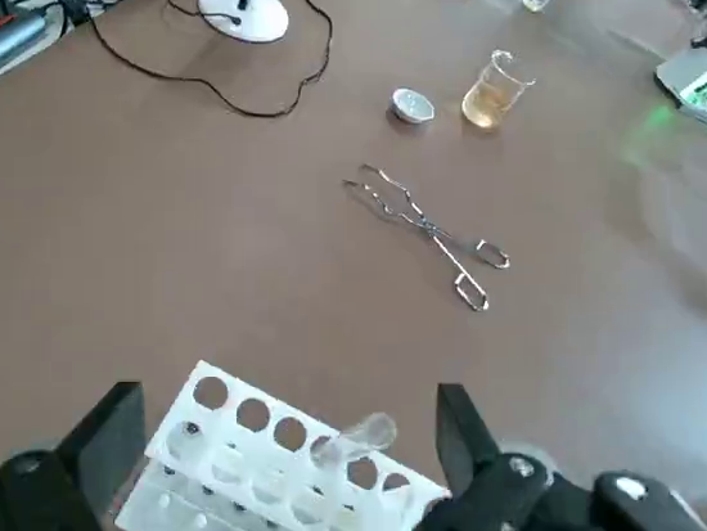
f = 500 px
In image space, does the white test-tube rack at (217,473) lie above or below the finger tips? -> In the shot, the white test-tube rack at (217,473) is below the finger tips.
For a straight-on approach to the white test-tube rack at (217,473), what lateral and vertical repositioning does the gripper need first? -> Move 6.0 cm to the left and 12.3 cm down to align with the white test-tube rack.
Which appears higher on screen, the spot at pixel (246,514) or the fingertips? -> In the picture, the fingertips appear higher than the spot at pixel (246,514).
